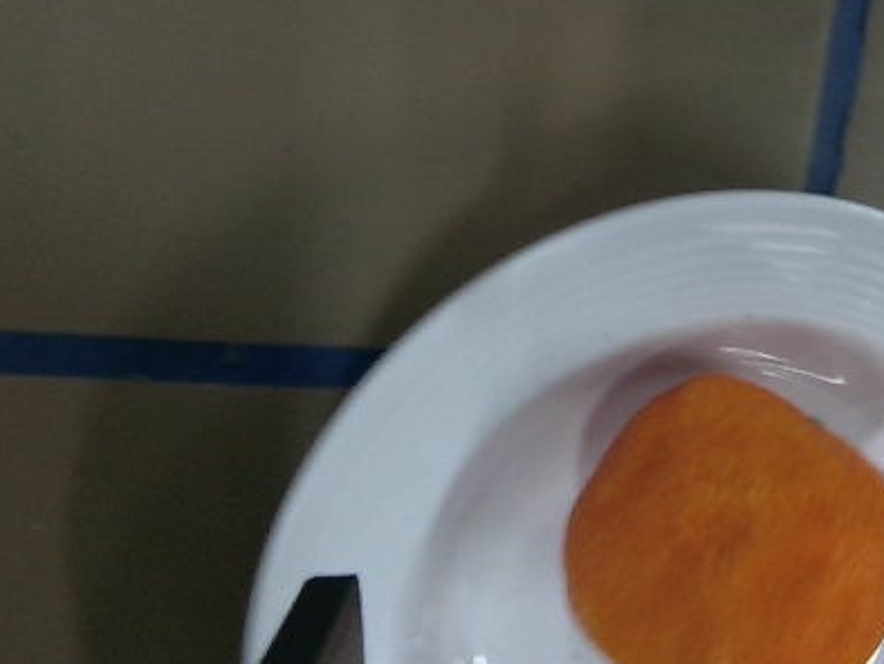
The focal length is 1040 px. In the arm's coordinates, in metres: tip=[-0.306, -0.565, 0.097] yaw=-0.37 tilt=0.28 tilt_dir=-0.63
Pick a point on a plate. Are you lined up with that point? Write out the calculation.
Plate: pixel (436, 492)
Spot straight below the gripper: (552, 420)
Gap right in the image ≈ -0.028 m
Gap up in the image ≈ -0.012 m
Image right, in the arm's axes = (cos(yaw), sin(yaw)) = (cos(-0.37), sin(-0.37)) = (0.932, -0.362)
Image up, in the arm's axes = (-sin(yaw), cos(yaw)) = (0.362, 0.932)
Move = gap right × image right + gap up × image up = -0.028 × (0.932, -0.362) + (-0.012) × (0.362, 0.932) = (-0.030, -0.001) m
New position = tip + move = (-0.306, -0.565) + (-0.030, -0.001) = (-0.336, -0.566) m
Distance to move = √((-0.030)² + (-0.001)²) = 0.030 m
Lined up (within 0.02 m)? 0.030 ≥ 0.02, so no
